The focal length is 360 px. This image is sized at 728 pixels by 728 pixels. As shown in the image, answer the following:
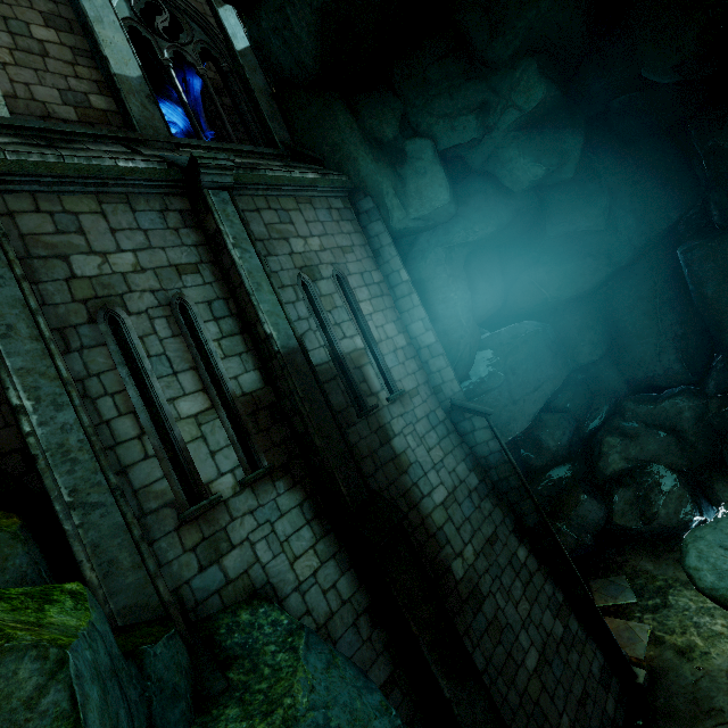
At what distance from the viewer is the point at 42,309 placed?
4641 mm

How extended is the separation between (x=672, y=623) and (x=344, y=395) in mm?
10767

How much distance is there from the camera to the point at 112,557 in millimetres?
3916

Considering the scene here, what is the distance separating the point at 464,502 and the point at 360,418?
124 inches

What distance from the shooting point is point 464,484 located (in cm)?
821

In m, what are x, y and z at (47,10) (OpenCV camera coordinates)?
(-5.97, -6.66, 6.86)

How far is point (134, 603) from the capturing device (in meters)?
3.92

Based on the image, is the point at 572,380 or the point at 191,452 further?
the point at 572,380

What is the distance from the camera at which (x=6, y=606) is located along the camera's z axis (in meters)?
2.49

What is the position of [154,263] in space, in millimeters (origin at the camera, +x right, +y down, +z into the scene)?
(-3268, -1568, 5668)

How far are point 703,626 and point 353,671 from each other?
10410mm

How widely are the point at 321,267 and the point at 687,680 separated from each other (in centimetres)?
1232

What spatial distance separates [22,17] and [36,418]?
25.5 ft

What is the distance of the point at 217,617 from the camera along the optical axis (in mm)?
4660

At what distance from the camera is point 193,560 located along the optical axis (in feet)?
15.8

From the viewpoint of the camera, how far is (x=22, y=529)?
3750 mm

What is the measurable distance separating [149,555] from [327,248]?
637 centimetres

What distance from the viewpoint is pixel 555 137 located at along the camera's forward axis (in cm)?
871

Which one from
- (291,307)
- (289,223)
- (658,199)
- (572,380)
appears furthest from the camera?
(572,380)

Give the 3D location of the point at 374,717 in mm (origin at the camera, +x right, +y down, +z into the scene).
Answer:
(111, 3635, 3746)

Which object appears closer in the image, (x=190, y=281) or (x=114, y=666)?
(x=114, y=666)

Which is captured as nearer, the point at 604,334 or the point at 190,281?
the point at 190,281

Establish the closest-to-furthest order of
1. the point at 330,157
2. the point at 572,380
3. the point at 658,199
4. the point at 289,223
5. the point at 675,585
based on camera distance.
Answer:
1. the point at 289,223
2. the point at 330,157
3. the point at 675,585
4. the point at 658,199
5. the point at 572,380
